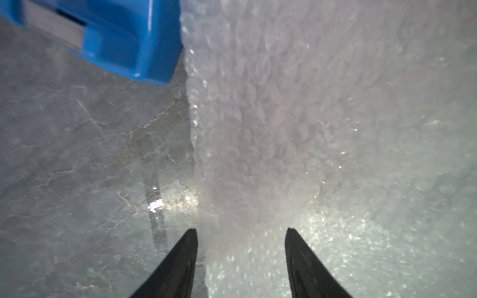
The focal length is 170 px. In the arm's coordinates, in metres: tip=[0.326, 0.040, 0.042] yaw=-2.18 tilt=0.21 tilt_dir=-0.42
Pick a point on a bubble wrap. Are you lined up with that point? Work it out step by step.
Bubble wrap: at (332, 91)
Going straight down, the gripper lands at: (242, 207)
Offset right in the picture ≈ 0.051 m
Offset up in the picture ≈ 0.077 m
Picture right, in the arm's axes = (cos(yaw), sin(yaw)) = (cos(-2.18), sin(-2.18)) = (-0.572, -0.820)
Picture up, in the arm's axes = (-sin(yaw), cos(yaw)) = (0.820, -0.572)
Move = offset right × picture right + offset up × picture up = 0.051 × (-0.572, -0.820) + 0.077 × (0.820, -0.572) = (0.034, -0.086) m
Goal = tip + move = (0.326, 0.040) + (0.034, -0.086) = (0.360, -0.046) m
Length of the move = √(0.034² + (-0.086)²) = 0.092 m
Lined up (within 0.02 m)? 0.092 ≥ 0.02, so no
